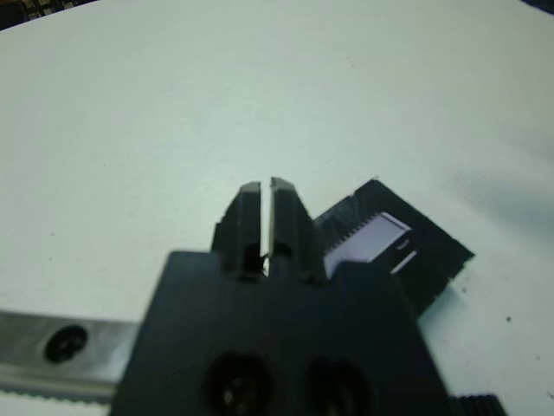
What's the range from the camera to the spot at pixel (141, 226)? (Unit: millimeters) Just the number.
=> 126
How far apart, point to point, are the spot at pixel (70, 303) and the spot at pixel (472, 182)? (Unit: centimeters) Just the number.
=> 20
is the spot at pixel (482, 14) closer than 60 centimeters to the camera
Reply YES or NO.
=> YES.
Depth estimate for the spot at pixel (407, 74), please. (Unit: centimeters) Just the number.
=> 19
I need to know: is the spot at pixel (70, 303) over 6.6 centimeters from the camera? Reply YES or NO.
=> YES.
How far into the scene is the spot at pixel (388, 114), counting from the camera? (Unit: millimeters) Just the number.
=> 168
